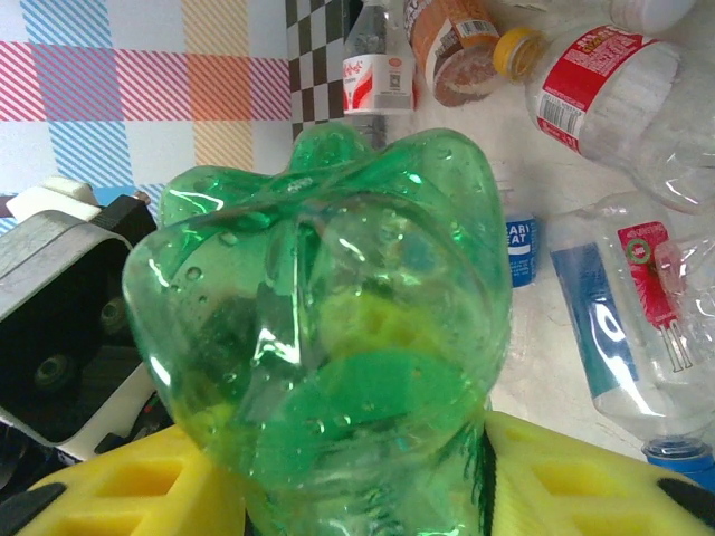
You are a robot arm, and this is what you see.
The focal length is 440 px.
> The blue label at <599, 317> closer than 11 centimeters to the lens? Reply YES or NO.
NO
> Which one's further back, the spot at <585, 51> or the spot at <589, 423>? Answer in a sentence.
Of the pair the spot at <585, 51> and the spot at <589, 423>, the one farther out is the spot at <589, 423>.
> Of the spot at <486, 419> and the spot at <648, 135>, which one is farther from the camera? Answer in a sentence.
For the spot at <648, 135> versus the spot at <486, 419>, the deeper object is the spot at <648, 135>.
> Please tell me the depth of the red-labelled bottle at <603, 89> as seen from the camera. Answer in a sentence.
From the viewpoint of this photo, the red-labelled bottle at <603, 89> is 20.8 centimeters away.
